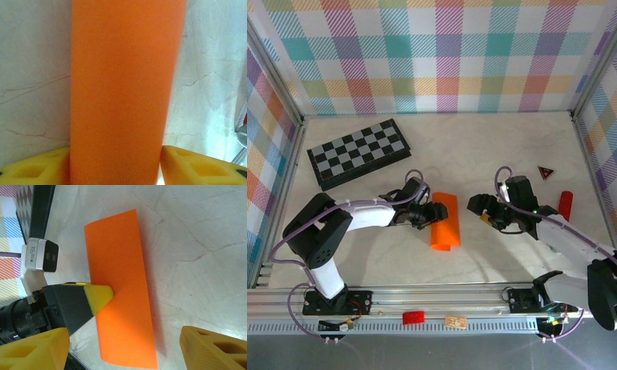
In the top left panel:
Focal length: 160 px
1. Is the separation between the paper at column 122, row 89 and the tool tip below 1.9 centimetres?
No
